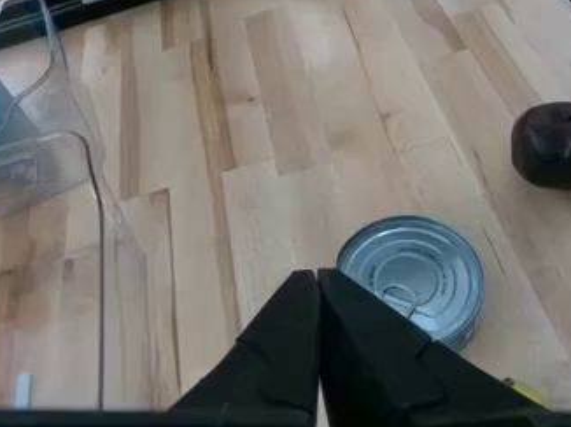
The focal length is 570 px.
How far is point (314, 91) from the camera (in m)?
0.481
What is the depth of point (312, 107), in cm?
47.0
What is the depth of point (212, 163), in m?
0.459
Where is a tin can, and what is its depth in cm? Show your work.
Position in the image: (407, 256)
Endpoints: (365, 227), (480, 310)
Size in the image = sqrt((480 - 365)^2 + (310 - 227)^2) = 142 px
Physical size: about 8.2 cm
Depth = focal length * physical size / size in the image = 570 * 8.2 / 142 = 32.9 cm
